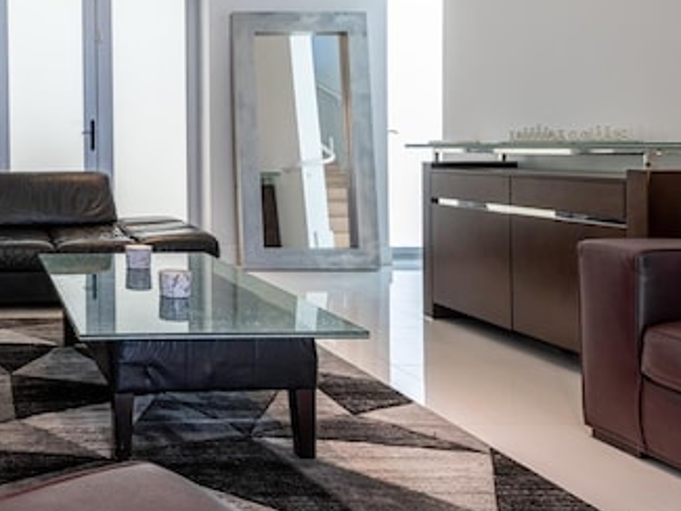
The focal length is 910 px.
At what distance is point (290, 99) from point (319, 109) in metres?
0.24

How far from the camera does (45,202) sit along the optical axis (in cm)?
558

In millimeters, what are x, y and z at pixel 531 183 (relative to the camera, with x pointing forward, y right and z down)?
(3789, 772, -299)

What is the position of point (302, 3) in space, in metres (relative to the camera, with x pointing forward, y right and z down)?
(6.83, -0.29, -1.93)

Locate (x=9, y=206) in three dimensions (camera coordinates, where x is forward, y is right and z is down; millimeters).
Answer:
(5510, -2073, -306)

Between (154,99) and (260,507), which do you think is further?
(154,99)

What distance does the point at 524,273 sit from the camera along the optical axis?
384 cm

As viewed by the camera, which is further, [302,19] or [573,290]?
[302,19]

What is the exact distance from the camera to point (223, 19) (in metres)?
6.69

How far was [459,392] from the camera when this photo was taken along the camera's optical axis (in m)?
3.28

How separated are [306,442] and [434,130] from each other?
17.0 ft

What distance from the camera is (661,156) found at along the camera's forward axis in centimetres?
361

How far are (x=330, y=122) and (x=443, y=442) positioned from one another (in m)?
4.51

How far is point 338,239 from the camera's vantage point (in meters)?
6.89

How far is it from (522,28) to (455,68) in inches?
29.7

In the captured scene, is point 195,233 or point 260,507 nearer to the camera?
point 260,507

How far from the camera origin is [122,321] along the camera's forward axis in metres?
2.42

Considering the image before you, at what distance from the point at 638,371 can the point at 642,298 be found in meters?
0.20

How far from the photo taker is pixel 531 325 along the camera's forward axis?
381cm

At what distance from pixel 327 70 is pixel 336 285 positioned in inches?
73.5

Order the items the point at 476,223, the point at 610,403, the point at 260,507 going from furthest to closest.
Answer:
1. the point at 476,223
2. the point at 610,403
3. the point at 260,507

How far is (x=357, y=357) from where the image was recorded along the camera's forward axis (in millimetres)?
3822

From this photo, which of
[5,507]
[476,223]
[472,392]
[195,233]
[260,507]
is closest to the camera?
[5,507]
